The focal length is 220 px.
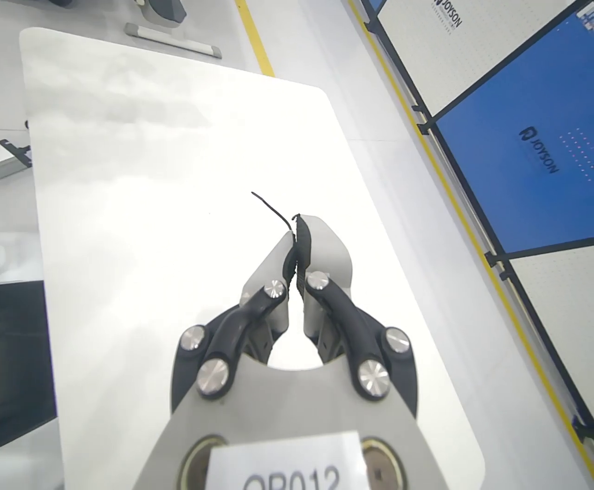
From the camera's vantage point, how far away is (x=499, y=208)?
69.21 inches

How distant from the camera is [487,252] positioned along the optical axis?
5.987 feet

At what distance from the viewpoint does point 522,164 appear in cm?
159.5

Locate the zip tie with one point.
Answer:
(274, 211)

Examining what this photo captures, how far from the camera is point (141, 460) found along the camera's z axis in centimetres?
22.4

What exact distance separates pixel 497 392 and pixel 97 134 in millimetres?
2162

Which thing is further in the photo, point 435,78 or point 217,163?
point 435,78

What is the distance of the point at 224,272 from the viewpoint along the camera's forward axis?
0.327 metres

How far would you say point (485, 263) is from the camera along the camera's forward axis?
1739mm

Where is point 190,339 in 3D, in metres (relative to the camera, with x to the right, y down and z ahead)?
(-0.037, 0.035, 0.069)

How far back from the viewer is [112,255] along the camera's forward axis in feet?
0.887

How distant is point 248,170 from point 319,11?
2474 millimetres

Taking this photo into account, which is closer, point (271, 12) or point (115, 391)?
point (115, 391)

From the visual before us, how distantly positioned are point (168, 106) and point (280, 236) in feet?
1.009

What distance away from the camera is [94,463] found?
0.209m

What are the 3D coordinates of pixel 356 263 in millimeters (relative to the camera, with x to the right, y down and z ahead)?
(119, 63, 443)

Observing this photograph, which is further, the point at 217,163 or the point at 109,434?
the point at 217,163

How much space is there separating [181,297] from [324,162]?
401mm
